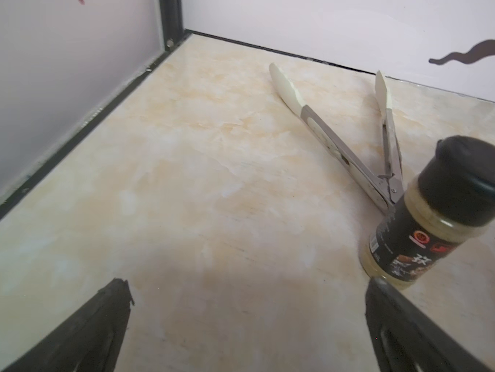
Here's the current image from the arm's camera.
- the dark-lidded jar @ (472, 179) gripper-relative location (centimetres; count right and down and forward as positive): [11, -3, 3]
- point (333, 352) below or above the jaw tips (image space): below
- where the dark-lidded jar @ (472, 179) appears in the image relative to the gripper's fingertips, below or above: above
